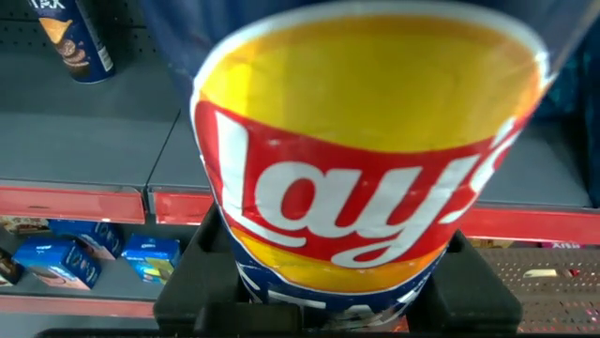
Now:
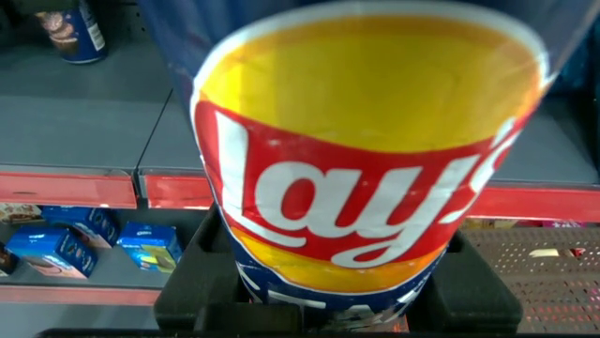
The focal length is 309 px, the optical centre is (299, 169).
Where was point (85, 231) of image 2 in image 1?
[90, 242]
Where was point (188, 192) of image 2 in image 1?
[195, 208]
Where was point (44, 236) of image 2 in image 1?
[51, 247]
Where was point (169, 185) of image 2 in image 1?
[176, 202]
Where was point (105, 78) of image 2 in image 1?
[116, 96]
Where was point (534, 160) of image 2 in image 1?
[529, 182]
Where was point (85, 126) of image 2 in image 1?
[97, 143]
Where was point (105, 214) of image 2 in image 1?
[110, 227]
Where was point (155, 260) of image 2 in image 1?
[157, 273]
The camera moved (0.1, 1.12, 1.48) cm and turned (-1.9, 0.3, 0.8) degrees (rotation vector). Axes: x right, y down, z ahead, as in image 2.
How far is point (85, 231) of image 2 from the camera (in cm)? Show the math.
In image 1: (90, 242)
Lens distortion: small
With the camera's turn undone = (90, 242) rotated by (1.9, -0.3, -0.8) degrees = (90, 234)
Shift in x = 90 - 85 = 5 px, too small to triangulate
Depth ≈ 62.6 cm
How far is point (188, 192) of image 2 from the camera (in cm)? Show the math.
In image 1: (195, 208)
Lens distortion: small
With the camera's turn undone = (195, 208) rotated by (1.9, -0.3, -0.8) degrees = (194, 199)
Shift in y = 199 - 192 = 7 px, too small to triangulate
Depth ≈ 35.5 cm
